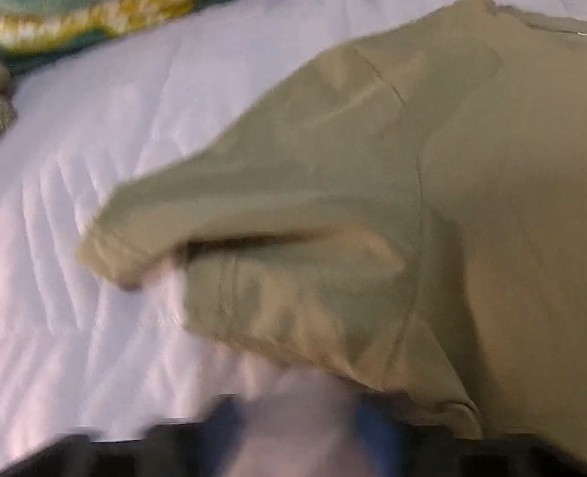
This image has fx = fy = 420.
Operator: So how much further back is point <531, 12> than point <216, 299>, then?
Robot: 7 cm
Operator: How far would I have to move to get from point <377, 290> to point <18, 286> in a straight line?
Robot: 20 cm
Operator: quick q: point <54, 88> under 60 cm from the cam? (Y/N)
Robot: Y
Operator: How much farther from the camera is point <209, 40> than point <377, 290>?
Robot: 14 cm
